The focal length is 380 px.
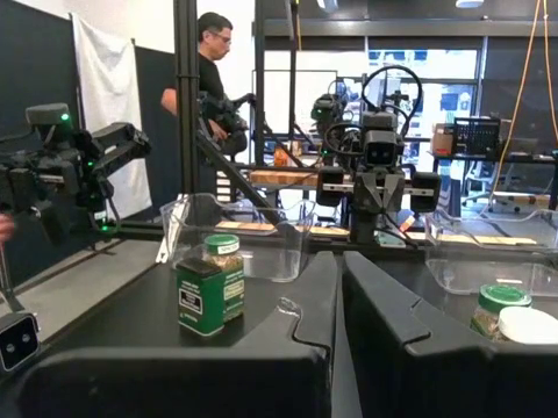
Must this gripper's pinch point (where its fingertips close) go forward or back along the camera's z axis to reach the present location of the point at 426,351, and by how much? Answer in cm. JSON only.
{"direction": "back", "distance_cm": 5.3}

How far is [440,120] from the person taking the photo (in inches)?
163.29

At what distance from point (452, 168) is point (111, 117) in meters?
3.40

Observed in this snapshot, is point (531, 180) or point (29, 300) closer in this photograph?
point (29, 300)

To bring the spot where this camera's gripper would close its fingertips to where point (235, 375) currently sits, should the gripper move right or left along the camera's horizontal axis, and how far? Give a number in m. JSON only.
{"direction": "left", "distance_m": 0.023}

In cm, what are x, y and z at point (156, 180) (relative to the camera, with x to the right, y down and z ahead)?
(-117.4, -27.5, 375.0)

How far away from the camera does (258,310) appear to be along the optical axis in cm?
53.1

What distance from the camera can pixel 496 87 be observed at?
394.3 centimetres

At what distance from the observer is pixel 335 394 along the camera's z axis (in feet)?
1.19

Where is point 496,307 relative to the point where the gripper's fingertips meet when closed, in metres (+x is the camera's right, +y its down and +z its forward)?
(0.173, 0.069, 0.211)

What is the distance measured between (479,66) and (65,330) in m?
4.58

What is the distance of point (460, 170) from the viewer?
13.264 ft

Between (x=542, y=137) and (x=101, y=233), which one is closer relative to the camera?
(x=101, y=233)

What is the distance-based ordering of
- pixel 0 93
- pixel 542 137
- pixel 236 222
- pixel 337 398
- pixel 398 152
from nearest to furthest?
1. pixel 337 398
2. pixel 398 152
3. pixel 236 222
4. pixel 0 93
5. pixel 542 137

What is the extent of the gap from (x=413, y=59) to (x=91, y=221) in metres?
4.15

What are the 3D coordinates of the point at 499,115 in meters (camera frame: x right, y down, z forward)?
(2.432, -1.034, 3.967)

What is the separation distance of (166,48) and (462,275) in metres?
3.82

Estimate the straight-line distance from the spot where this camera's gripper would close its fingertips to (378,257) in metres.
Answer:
0.65

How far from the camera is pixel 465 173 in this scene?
4003mm

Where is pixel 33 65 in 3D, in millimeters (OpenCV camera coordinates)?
(-1487, -872, 2397)

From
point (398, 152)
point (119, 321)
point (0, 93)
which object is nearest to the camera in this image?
point (119, 321)

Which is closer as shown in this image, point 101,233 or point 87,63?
point 101,233

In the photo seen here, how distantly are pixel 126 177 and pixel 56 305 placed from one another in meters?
1.43

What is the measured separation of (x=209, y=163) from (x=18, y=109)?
2.10m

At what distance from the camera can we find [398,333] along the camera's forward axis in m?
0.06

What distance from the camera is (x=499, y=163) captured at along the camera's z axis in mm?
3678

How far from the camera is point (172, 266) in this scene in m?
0.68
